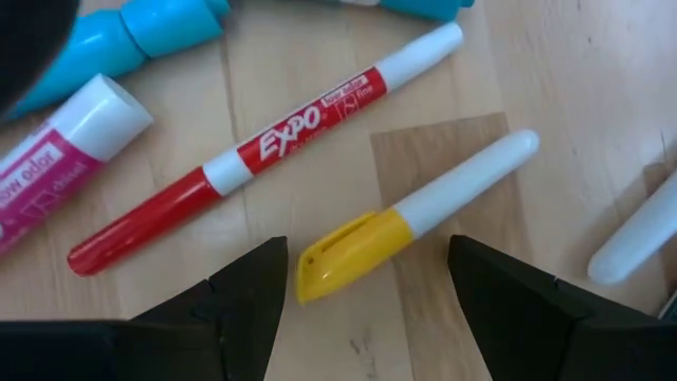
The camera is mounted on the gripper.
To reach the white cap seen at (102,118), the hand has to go left.
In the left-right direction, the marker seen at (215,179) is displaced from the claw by 1.8 inches to the left.
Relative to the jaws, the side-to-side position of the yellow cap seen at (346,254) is 0.3 inches to the left.
